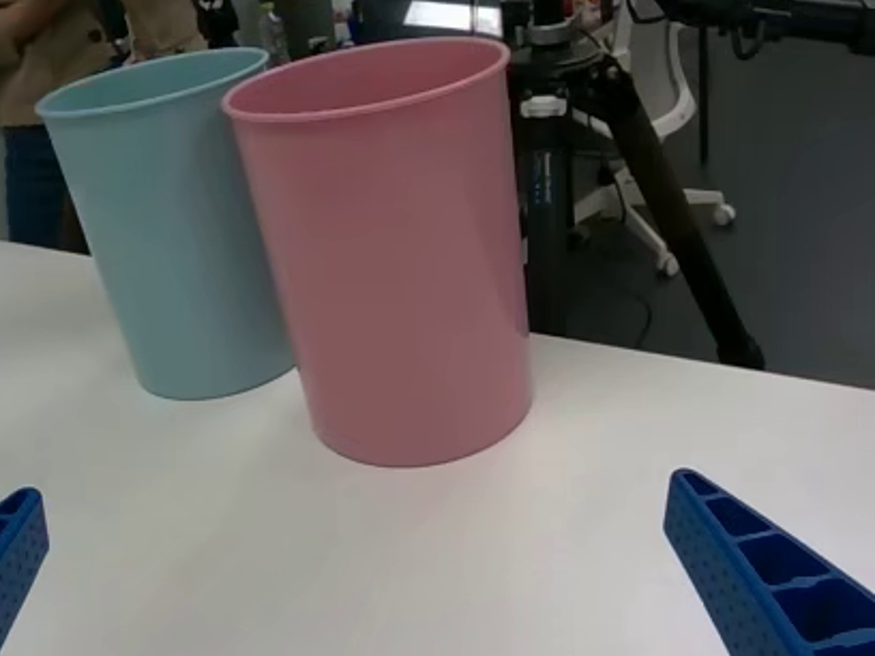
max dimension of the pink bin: 10.5 in
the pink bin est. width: 5.6 in
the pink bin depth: 17.2 in
